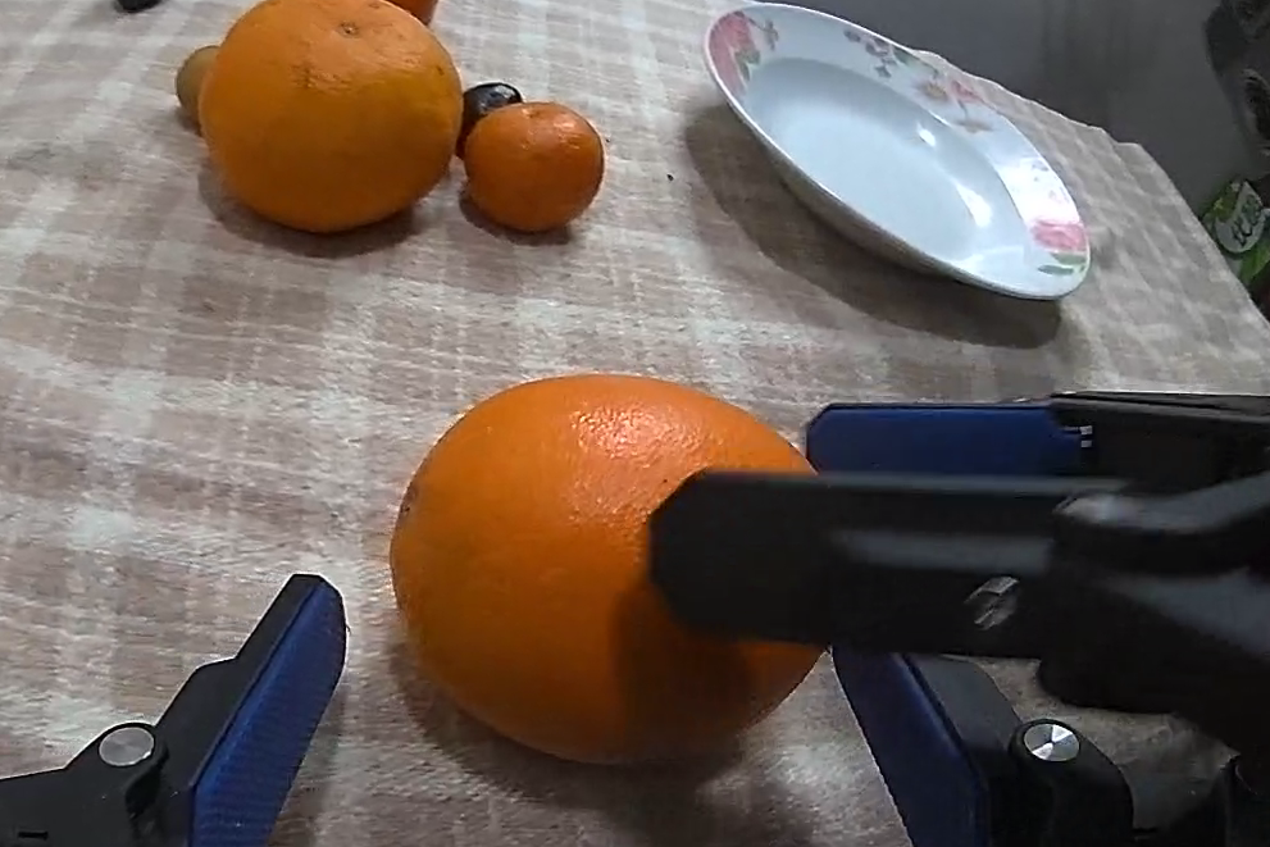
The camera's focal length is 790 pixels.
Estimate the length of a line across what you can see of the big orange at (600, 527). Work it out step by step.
Physical span ≈ 5.9 cm
Edges: (593, 376), (611, 761)
Span in pixels = √((611 - 593)² + (761 - 376)²) = 385 px
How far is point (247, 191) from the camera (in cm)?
18.3
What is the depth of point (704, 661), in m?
0.104
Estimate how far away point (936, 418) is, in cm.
15.3
